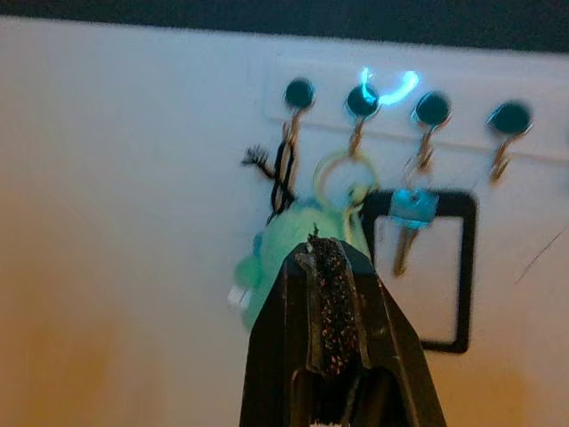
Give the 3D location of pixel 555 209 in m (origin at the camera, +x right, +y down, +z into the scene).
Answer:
(0.131, 0.000, 0.173)

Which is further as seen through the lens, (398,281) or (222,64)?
(222,64)

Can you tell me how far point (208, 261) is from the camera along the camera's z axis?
23.4 cm

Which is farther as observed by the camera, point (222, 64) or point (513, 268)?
point (222, 64)

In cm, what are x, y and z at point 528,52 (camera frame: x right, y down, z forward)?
(12.0, -7.7, 17.6)

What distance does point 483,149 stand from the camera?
0.595 feet

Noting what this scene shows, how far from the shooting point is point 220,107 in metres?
0.226

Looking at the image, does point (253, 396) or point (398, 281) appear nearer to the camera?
point (253, 396)

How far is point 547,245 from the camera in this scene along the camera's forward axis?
17.6 centimetres

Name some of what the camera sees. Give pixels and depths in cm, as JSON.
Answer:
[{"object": "hook", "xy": [427, 110], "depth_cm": 18.7}, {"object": "keys", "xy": [404, 222], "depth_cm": 18.9}]

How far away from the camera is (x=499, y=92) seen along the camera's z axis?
178 mm

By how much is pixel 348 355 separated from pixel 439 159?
0.487 feet

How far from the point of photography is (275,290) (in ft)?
0.273

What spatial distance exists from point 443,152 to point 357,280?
13.1cm

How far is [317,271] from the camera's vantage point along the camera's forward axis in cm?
8.6

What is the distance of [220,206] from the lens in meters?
0.229

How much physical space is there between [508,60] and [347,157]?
9.1 cm

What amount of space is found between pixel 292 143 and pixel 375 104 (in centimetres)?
5.1
